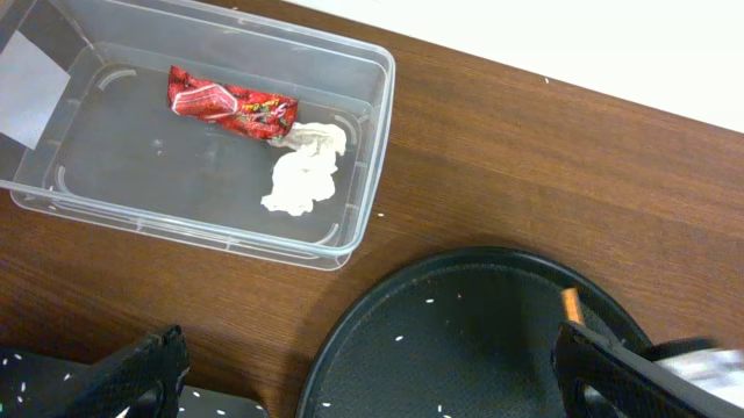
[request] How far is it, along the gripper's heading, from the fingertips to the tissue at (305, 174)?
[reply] 10.6 inches in the pointing direction.
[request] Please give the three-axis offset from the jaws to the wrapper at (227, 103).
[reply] Roughly 5.9 inches to the left, 0.0 inches up and 12.6 inches forward.
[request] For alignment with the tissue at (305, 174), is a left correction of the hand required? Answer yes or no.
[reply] yes
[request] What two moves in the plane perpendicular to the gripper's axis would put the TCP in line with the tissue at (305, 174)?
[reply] To line the gripper up with the tissue at (305, 174) in its own frame, it should move 2.6 inches to the left and 2.3 inches down.
